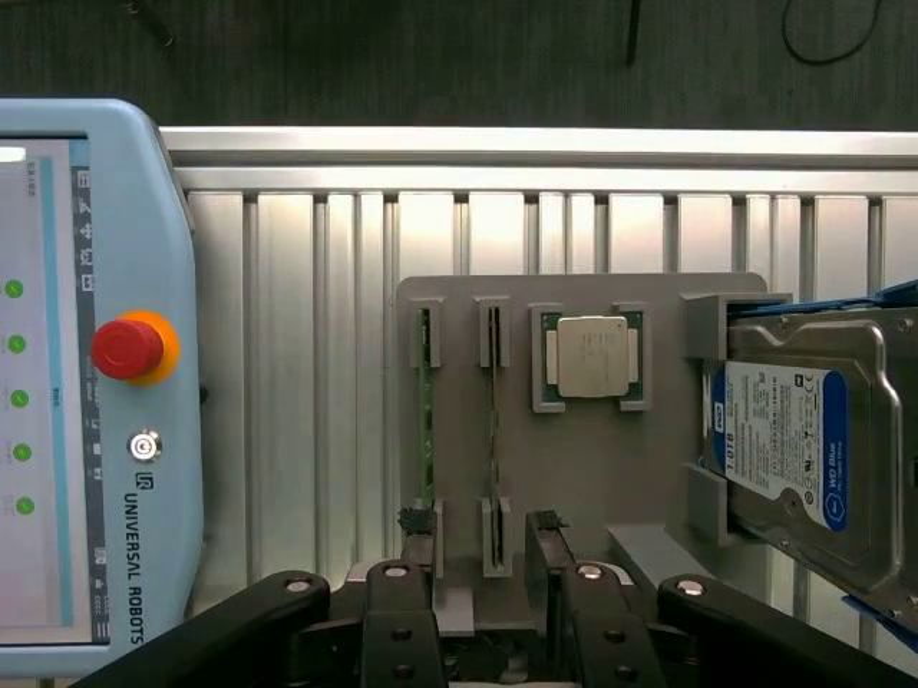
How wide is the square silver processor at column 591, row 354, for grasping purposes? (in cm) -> 3.8 cm
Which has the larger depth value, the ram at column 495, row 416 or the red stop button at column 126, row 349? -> The ram
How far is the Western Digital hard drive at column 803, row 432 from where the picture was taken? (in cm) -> 22.1 cm
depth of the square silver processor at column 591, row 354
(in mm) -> 301 mm
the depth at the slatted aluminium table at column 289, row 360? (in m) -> 0.320 m
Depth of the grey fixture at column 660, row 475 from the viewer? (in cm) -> 31.7 cm
